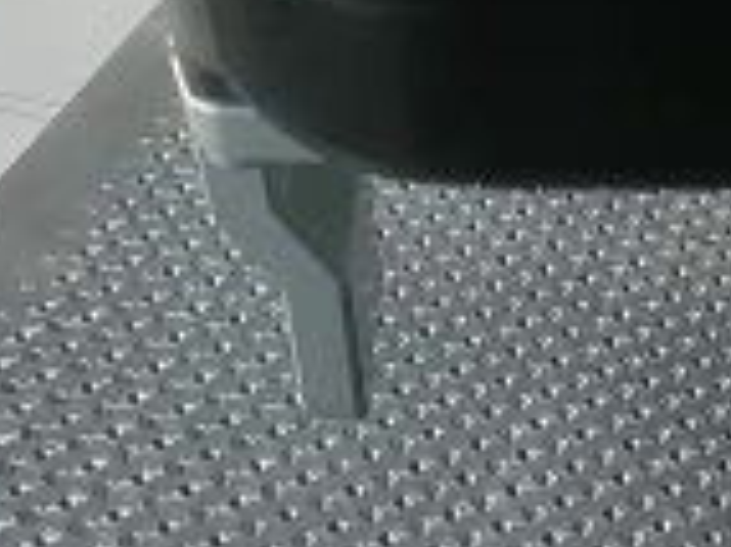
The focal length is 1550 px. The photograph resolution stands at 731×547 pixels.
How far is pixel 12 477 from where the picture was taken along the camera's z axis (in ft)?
2.01

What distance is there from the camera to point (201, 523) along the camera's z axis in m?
0.60

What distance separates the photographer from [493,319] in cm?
69.0

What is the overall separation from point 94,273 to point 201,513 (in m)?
0.15

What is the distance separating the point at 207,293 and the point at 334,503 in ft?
0.45

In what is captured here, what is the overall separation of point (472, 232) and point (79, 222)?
0.18 m

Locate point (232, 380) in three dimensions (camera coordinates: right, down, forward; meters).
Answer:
(-0.055, 0.045, 0.658)

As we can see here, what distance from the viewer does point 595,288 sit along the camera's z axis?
70.8cm

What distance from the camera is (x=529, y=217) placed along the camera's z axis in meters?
0.75

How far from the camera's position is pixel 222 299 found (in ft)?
2.28

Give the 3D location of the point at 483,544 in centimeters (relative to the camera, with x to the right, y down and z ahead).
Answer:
(4.5, 10.3, 58.9)

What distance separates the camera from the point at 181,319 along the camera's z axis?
68.6 cm

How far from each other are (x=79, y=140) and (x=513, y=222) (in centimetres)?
21.8

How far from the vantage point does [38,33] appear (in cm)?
194.7

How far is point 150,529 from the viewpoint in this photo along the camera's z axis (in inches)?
23.38

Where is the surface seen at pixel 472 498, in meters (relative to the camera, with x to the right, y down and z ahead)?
(0.042, 0.088, 0.606)
